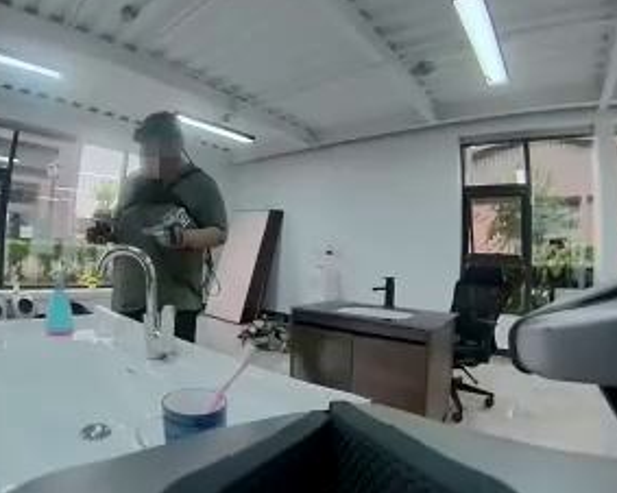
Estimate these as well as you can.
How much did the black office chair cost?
The photo can't tell me what the chair cost.
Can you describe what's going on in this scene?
A person in a dark cap and a dark short-sleeved shirt stands behind a white sink counter in a bright room, with some equipment strapped on. Further back there is a dark wooden vanity with its own basin, an office chair and a panel leaning against the wall. Greenery and buildings show through the windows.
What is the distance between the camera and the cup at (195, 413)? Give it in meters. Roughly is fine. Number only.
0.3
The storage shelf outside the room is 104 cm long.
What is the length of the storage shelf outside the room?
The storage shelf outside the room is 104 cm long.
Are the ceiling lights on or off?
They are on.
